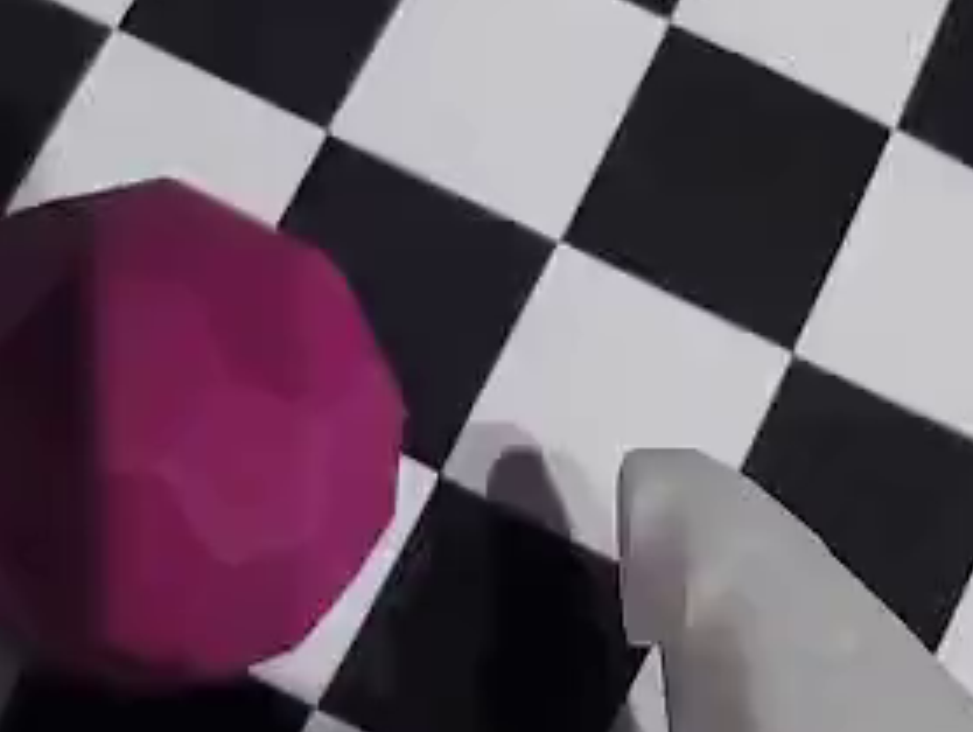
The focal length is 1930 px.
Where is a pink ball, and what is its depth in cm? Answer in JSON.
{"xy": [159, 411], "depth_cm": 11.3}
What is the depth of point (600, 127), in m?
0.153
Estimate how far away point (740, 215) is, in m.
0.151
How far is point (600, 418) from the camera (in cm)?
14.6
